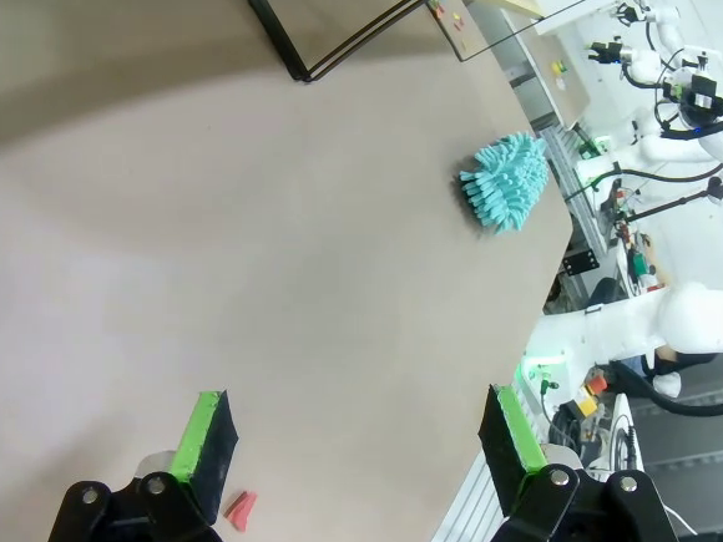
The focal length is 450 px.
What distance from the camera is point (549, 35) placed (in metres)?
1.963

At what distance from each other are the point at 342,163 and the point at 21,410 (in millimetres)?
315

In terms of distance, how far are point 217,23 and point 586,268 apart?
75.80 inches

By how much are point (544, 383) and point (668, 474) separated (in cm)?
255.3

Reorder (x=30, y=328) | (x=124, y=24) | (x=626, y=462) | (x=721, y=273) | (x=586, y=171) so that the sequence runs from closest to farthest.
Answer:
(x=30, y=328)
(x=124, y=24)
(x=626, y=462)
(x=586, y=171)
(x=721, y=273)

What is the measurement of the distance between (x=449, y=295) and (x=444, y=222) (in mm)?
85

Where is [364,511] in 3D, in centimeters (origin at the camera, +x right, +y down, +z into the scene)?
(0.2, 18.2, 31.0)

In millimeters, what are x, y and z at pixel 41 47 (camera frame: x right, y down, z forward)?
(-205, -144, 213)

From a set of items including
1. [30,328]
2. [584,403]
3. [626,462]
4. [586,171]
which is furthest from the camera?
[586,171]

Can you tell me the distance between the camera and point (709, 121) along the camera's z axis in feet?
2.083

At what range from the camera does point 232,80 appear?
325 millimetres

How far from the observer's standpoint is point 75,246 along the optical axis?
0.214 metres

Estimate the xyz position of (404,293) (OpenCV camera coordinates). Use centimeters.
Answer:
(3.9, 2.0, 41.1)

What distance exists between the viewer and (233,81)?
1.071 ft

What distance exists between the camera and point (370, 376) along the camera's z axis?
35.2 centimetres

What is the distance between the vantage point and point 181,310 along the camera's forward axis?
0.254m

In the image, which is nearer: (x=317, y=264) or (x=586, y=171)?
(x=317, y=264)

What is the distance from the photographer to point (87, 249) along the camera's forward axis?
0.220 metres

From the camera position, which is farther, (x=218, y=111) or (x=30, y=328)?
(x=218, y=111)

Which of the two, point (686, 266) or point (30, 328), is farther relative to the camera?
point (686, 266)

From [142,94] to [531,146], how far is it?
0.523m

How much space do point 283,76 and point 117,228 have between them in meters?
0.210

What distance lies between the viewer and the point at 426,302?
433mm
